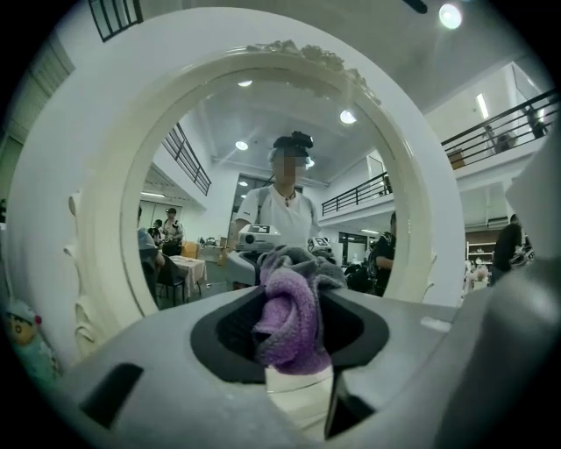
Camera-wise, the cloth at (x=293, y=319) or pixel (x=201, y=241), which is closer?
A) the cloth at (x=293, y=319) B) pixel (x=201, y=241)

A) the cloth at (x=293, y=319)

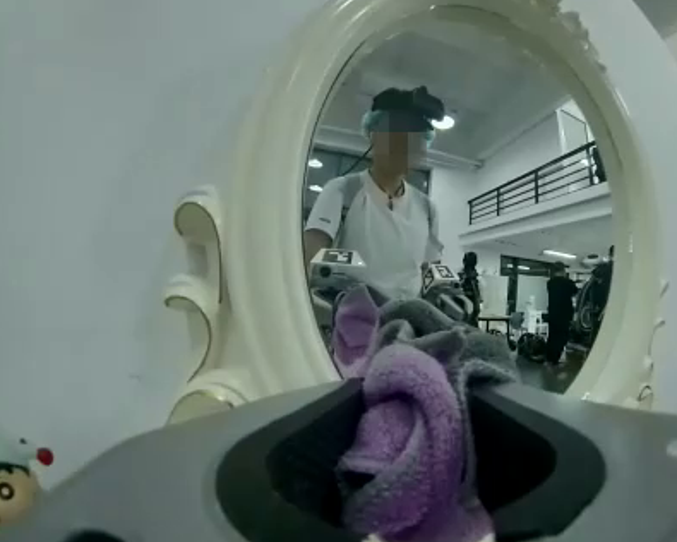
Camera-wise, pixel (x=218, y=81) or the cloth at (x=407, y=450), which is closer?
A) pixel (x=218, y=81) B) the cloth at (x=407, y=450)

B) the cloth at (x=407, y=450)

